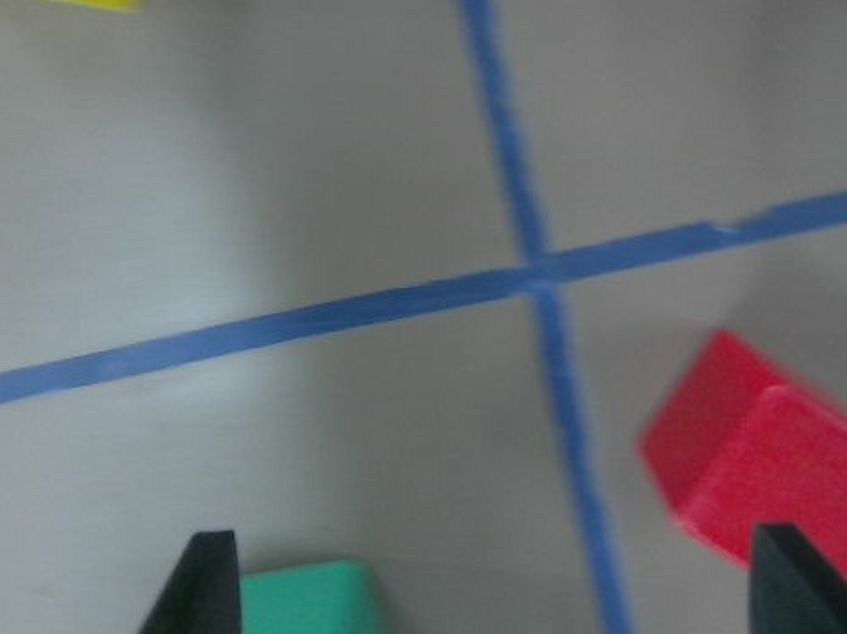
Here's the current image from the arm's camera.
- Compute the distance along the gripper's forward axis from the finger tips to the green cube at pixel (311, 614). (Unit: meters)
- about 0.086 meters
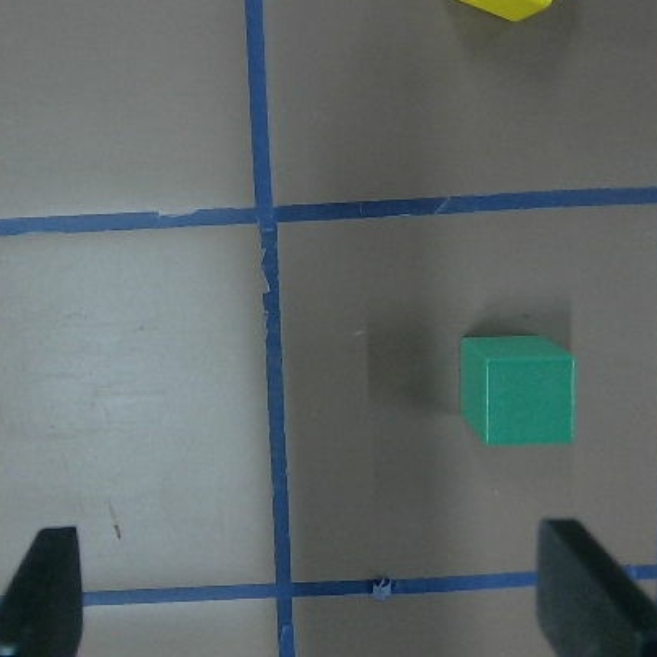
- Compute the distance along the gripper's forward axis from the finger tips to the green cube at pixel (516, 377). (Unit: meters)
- about 0.243 meters
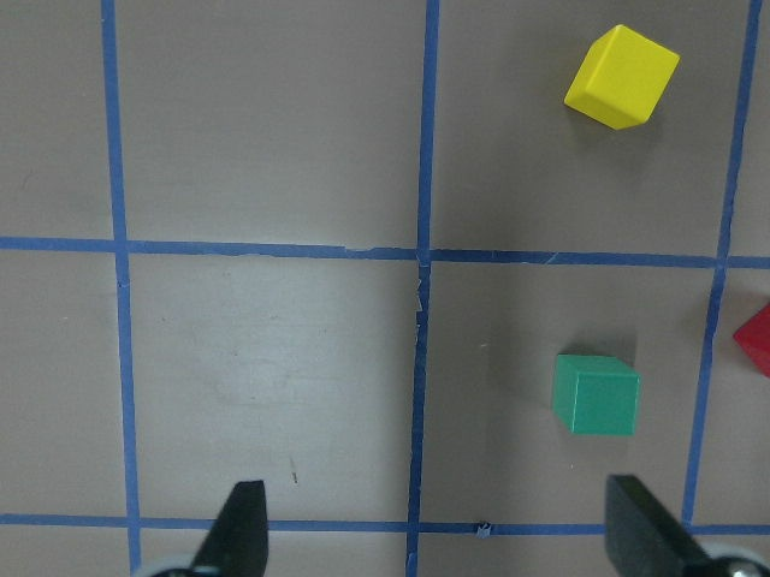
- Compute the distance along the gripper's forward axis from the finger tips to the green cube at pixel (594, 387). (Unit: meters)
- about 0.252 meters
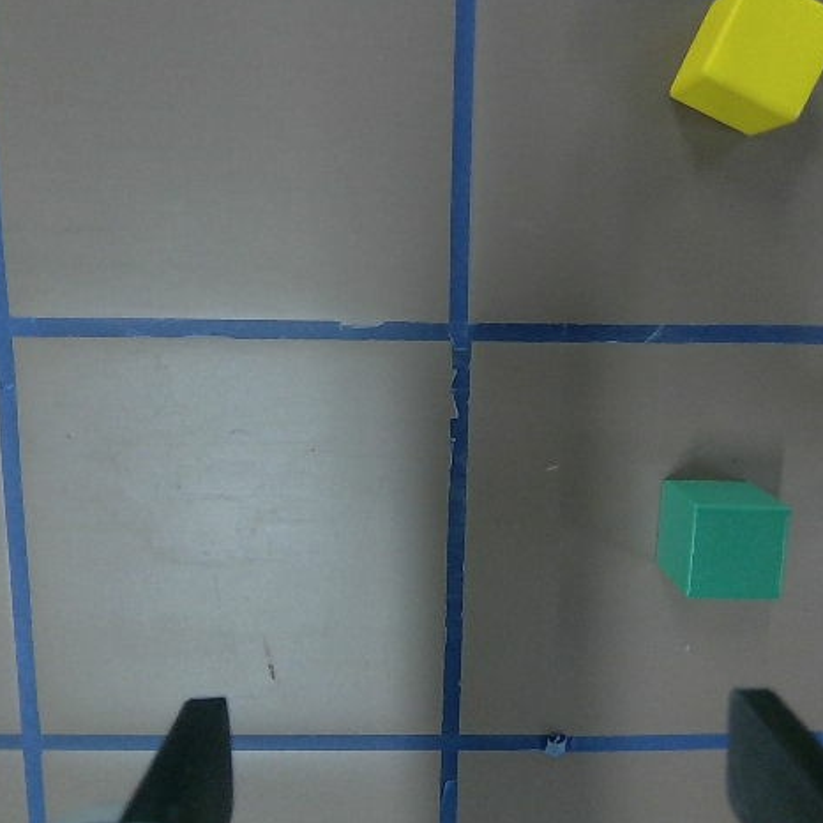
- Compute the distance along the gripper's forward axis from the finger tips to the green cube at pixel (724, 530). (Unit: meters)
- about 0.243 meters
